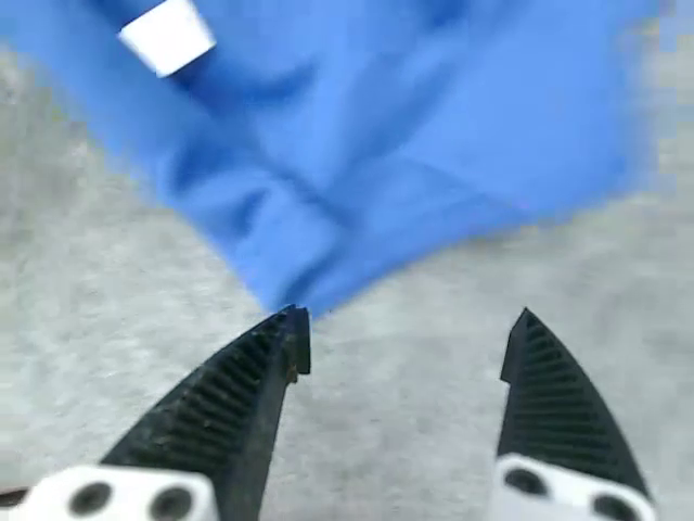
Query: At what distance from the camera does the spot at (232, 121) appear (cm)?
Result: Around 17.5 cm.
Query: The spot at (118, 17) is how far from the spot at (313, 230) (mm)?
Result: Around 96 mm.
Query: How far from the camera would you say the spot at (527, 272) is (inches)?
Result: Close to 7.6 in.
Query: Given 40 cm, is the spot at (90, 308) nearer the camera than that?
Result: Yes
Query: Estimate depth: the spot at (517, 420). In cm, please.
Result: About 9.2 cm.
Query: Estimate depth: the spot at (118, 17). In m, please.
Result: Estimated at 0.161 m.
